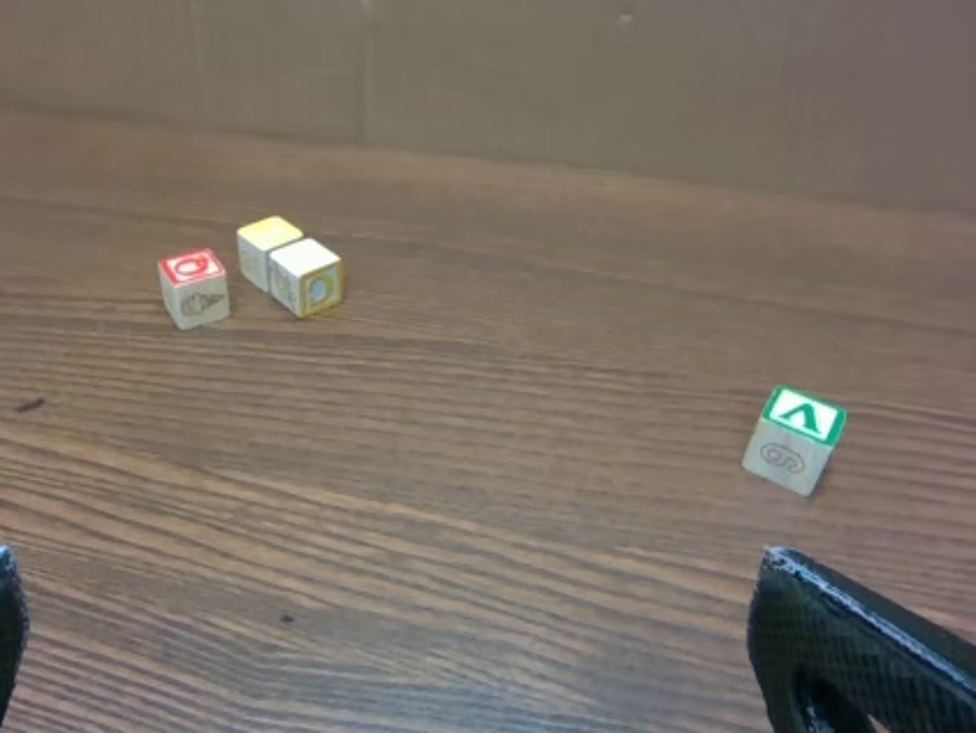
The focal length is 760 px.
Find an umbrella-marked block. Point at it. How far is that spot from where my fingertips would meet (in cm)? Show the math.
Where the fingertips would meet: at (381, 588), depth: about 9.5 cm
Umbrella-marked block: at (798, 427), depth: about 30.7 cm
Ahead = object depth - fingertip depth = 30.7 - 9.5 = 21.2 cm
Right of the fingertips: about 17.1 cm
Down from the fingertips: about 1.3 cm
Straight-line distance = sqrt(ahead^2 + right^2 + down^2) = sqrt(21.2^2 + 17.1^2 + 1.3^2) = 27.3 cm
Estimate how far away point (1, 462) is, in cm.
33.1
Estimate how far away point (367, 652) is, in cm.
26.0
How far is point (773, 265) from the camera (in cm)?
47.6
